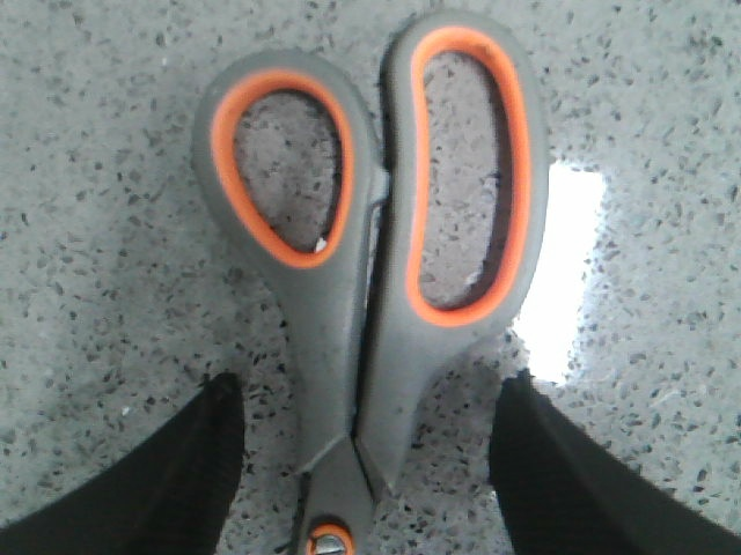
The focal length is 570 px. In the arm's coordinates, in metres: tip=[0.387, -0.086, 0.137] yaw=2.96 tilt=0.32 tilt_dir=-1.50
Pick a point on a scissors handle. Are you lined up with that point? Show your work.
Scissors handle: at (415, 335)
Where the gripper would land: (371, 402)
Offset right in the image ≈ 0.008 m
Offset up in the image ≈ 0.016 m
Image right, in the arm's axes = (cos(yaw), sin(yaw)) = (cos(2.96), sin(2.96)) = (-0.984, 0.181)
Image up, in the arm's axes = (-sin(yaw), cos(yaw)) = (-0.181, -0.984)
Move = offset right × image right + offset up × image up = 0.008 × (-0.984, 0.181) + 0.016 × (-0.181, -0.984) = (-0.011, -0.014) m
New position = tip + move = (0.387, -0.086) + (-0.011, -0.014) = (0.376, -0.100) m
Distance to move = √((-0.011)² + (-0.014)²) = 0.018 m
Lined up (within 0.02 m)? 0.018 < 0.02, so yes
